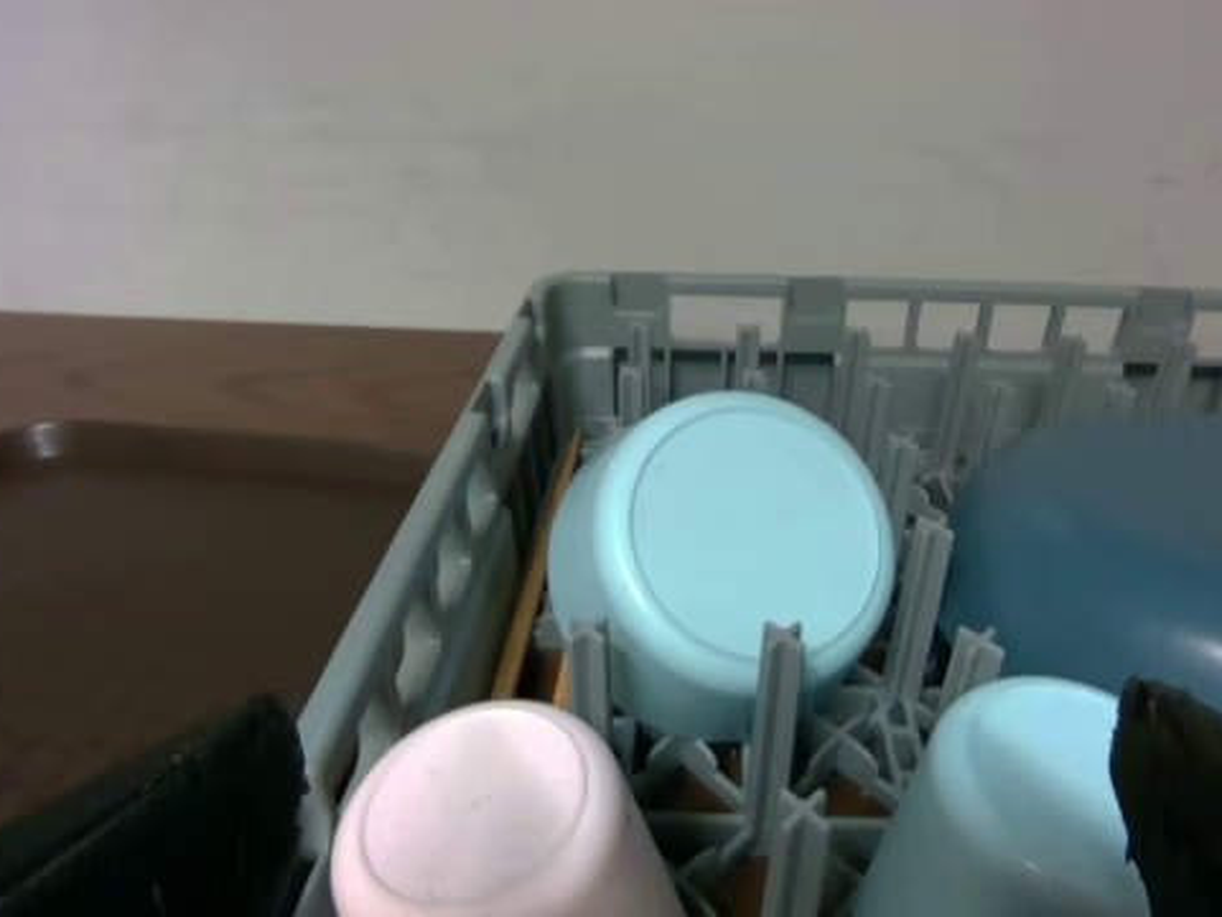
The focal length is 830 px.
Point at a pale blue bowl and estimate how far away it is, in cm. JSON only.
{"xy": [721, 526], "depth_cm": 25.2}
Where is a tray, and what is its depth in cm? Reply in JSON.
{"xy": [126, 564], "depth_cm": 37.7}
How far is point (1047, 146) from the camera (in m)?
0.537
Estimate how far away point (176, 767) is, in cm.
7.6
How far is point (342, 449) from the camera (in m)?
0.456
